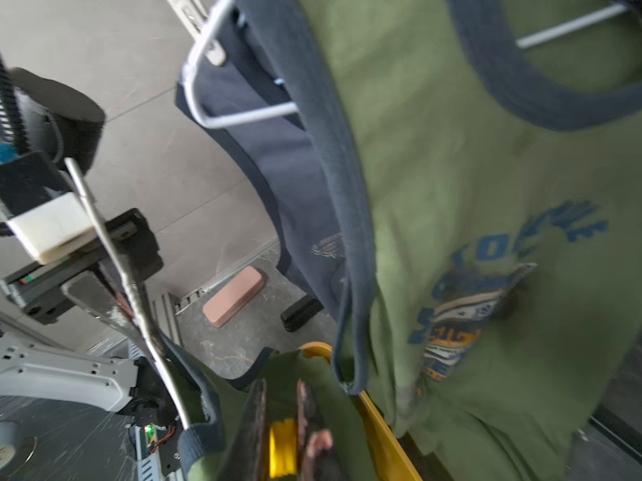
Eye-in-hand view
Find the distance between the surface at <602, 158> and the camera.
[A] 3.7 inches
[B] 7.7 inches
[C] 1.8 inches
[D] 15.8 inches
[B]
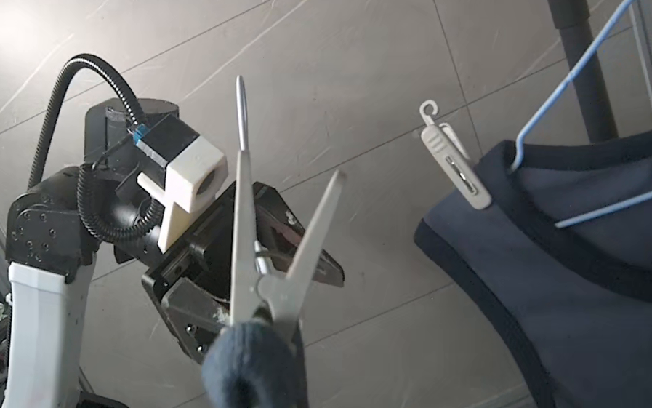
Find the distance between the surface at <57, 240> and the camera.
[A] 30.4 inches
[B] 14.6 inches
[B]
